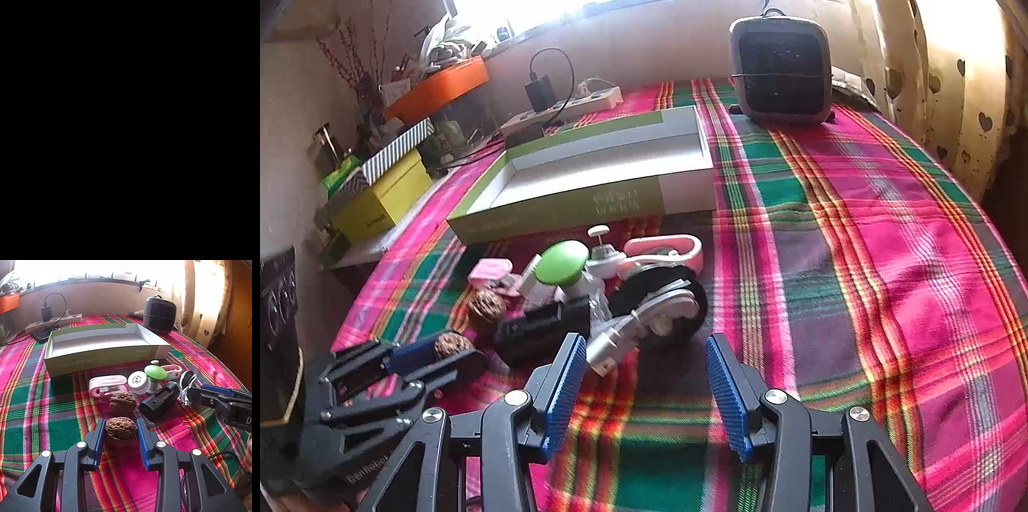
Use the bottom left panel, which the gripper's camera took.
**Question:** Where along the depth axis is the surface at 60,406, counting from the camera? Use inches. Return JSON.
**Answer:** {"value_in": 5.3}

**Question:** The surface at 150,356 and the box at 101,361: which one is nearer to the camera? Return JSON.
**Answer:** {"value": "box at 101,361"}

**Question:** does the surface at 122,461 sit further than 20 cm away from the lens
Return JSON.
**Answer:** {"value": false}

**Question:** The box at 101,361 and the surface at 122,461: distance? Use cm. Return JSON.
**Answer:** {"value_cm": 15.1}

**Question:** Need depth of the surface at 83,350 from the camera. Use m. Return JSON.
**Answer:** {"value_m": 0.237}

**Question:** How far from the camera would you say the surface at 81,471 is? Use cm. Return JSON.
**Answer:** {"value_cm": 5.2}

